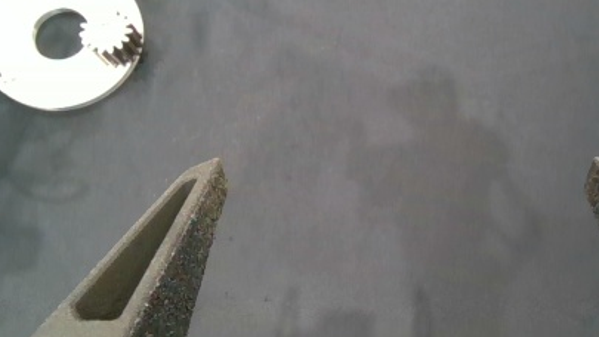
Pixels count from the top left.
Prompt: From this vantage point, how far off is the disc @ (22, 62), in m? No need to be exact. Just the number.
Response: 0.46

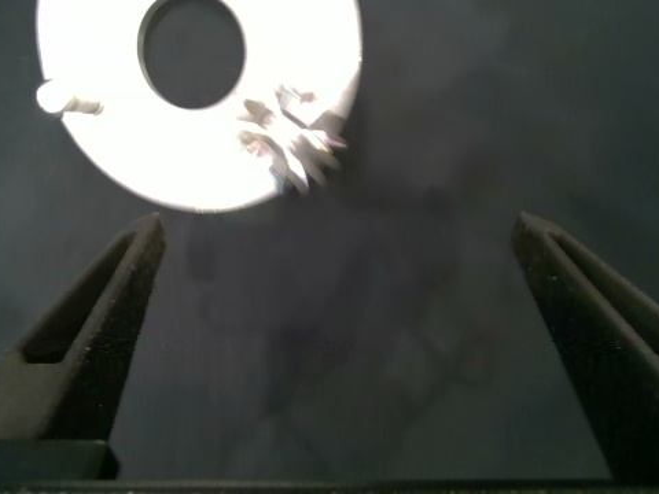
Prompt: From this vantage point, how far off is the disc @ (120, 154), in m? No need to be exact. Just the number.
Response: 0.21

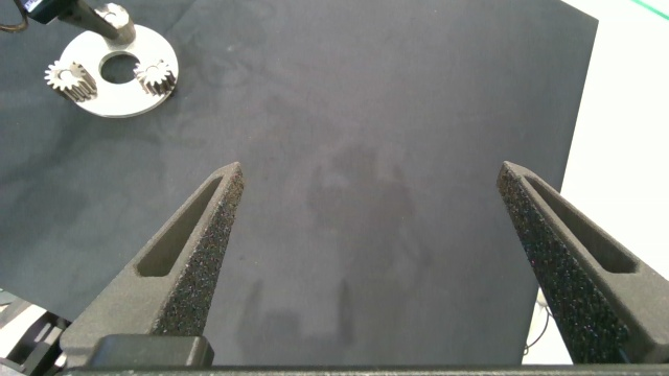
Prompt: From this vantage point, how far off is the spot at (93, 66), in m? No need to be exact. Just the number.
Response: 0.43

